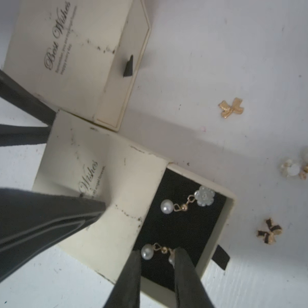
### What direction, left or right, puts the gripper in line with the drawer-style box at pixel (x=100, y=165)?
The answer is left.

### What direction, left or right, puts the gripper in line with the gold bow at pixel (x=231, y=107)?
The answer is right.

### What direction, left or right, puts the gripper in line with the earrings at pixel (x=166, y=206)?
The answer is right.

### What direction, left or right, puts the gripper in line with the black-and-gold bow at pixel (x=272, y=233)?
The answer is right.

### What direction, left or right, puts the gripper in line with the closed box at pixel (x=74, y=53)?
The answer is left.

